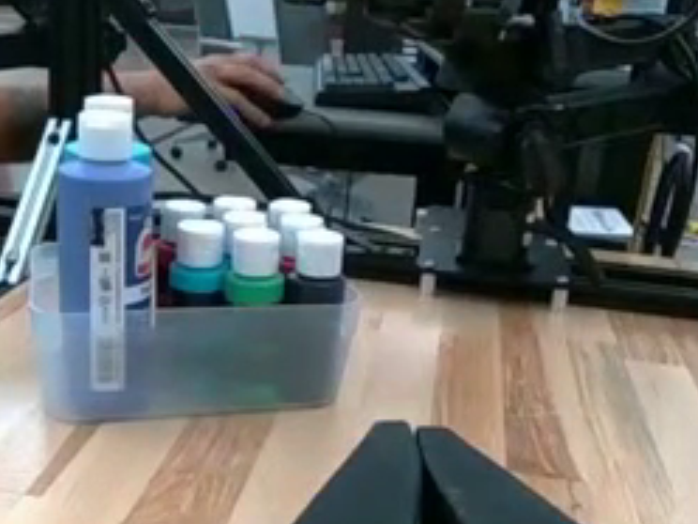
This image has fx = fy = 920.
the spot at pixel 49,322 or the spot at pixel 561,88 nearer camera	spot at pixel 49,322
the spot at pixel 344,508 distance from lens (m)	0.080
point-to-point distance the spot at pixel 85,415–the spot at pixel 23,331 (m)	0.143
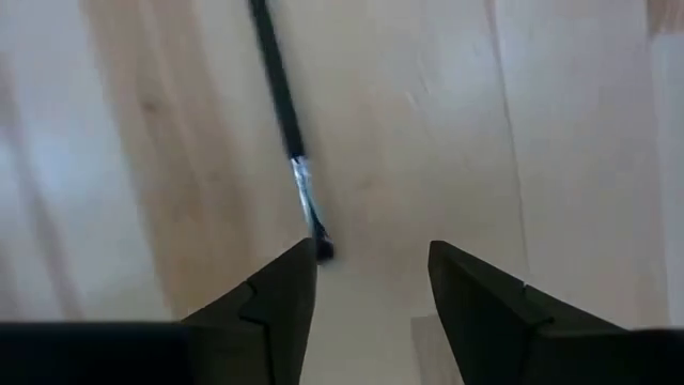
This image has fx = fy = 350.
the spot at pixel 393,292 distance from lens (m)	0.126
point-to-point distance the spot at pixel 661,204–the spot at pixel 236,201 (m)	0.144
